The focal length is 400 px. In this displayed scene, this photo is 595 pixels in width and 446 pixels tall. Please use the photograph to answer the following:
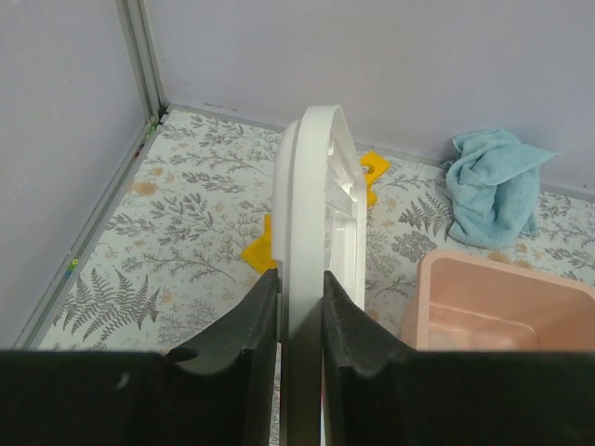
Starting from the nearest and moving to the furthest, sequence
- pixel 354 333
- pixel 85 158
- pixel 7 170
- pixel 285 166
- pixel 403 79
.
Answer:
pixel 354 333 → pixel 285 166 → pixel 7 170 → pixel 85 158 → pixel 403 79

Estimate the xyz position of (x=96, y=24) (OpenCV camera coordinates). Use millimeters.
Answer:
(-273, -269, 545)

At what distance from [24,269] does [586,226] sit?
87.3 centimetres

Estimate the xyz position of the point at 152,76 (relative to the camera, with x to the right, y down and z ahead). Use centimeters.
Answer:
(-25.2, -25.4, 69.9)

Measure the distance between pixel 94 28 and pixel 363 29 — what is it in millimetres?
371

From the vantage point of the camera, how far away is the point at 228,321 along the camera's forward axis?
0.312ft

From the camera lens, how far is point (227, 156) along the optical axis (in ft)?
2.26

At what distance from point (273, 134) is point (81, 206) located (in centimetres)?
33.9

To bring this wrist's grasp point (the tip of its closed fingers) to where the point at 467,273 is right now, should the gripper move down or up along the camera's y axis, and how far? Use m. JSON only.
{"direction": "down", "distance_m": 0.039}

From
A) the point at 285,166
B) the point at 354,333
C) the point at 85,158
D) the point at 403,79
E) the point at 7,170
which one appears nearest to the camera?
the point at 354,333

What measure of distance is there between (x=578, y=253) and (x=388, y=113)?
15.58 inches

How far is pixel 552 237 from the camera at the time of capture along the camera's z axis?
664 mm

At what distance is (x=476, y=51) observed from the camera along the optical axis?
1.867ft

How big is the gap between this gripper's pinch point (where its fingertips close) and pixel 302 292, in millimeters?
31

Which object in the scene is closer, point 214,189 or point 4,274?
point 4,274

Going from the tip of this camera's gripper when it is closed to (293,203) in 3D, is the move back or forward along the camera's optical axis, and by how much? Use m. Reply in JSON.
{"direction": "back", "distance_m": 0.030}

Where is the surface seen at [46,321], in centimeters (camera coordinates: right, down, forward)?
(-31.7, 12.4, 50.6)

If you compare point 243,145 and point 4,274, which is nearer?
point 4,274

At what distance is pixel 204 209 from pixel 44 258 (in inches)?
8.84

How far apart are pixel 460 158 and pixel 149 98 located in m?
0.57

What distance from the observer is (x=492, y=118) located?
653 millimetres

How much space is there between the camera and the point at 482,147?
0.66m

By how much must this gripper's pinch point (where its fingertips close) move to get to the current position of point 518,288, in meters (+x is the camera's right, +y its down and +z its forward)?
(0.259, 0.057, 0.312)

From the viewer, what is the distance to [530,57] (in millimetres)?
561

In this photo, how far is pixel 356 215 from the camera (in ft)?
0.87

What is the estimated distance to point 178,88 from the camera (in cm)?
72.8

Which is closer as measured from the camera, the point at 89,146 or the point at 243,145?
the point at 89,146
